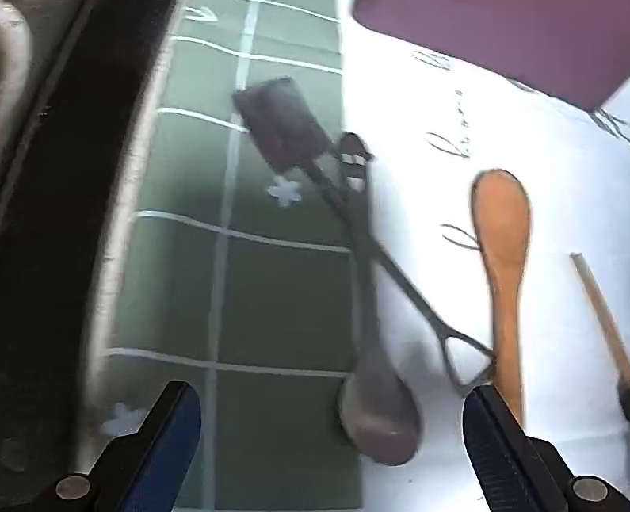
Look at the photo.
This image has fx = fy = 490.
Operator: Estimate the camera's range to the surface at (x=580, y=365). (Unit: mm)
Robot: approximately 184 mm
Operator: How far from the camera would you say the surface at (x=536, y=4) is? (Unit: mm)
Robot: approximately 215 mm
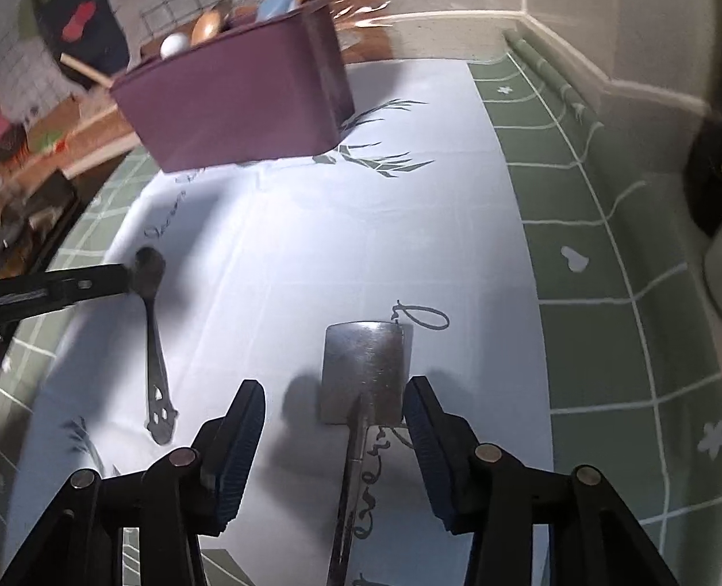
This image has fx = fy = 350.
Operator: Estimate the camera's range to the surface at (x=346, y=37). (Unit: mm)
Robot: approximately 301 mm
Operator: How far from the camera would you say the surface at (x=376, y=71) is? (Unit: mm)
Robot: approximately 309 mm
